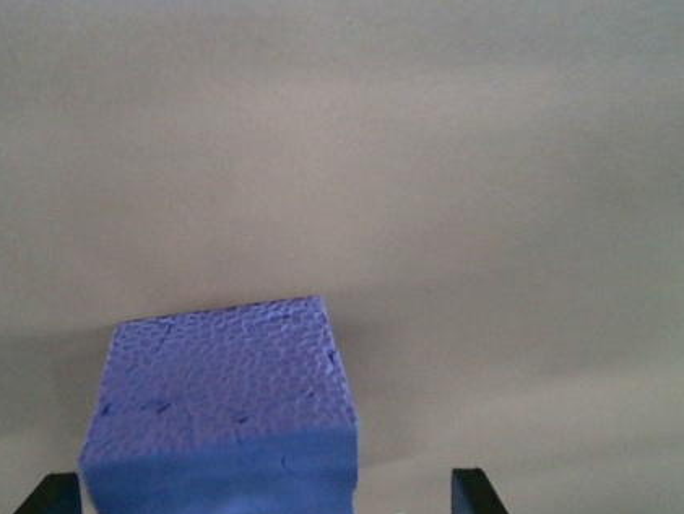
Please tell me the depth of the point at (20, 239) as seen from the camera. [m] Answer: Somewhere near 0.163 m.
Report the depth value at the purple cube near (226, 461). [m] Answer: That's 0.139 m.
Depth reading at the point at (532, 178) in m? Answer: Depth: 0.180 m.
